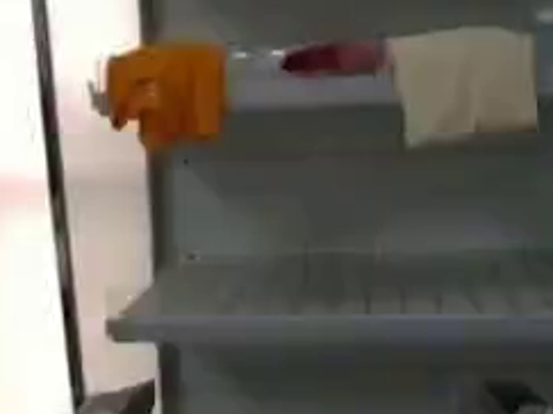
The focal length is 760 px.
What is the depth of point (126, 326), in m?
1.226
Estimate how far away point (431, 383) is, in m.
1.544
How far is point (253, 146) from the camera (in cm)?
152.8
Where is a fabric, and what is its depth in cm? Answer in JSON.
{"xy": [467, 67], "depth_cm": 109.4}
